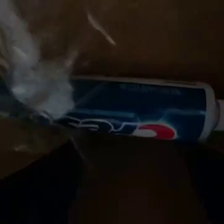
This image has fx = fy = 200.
lateral correction for the toothpaste tube at pixel (x=131, y=115) (centimetres; positive means right) = -0.6
